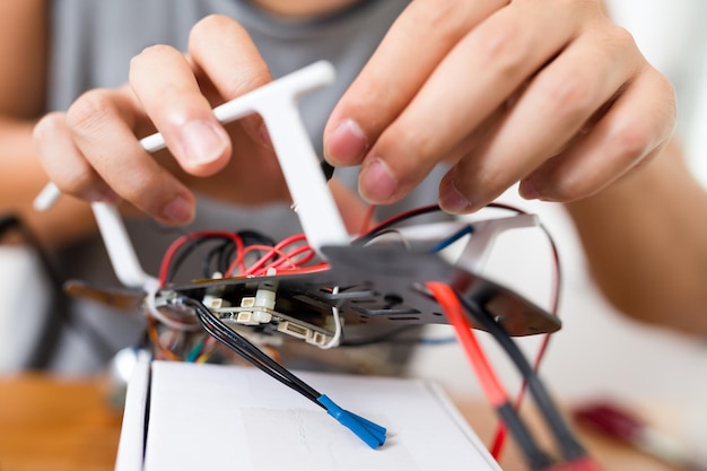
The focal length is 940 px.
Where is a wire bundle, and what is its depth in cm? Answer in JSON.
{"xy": [285, 374], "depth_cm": 37.5}
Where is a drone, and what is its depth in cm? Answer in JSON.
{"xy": [320, 264], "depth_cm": 37.8}
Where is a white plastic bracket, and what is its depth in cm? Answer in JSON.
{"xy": [285, 149], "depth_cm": 33.3}
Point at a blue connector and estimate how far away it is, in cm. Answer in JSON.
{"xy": [355, 422], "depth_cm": 36.4}
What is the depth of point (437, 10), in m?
0.37
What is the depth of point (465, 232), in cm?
40.6
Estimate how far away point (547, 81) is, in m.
0.35
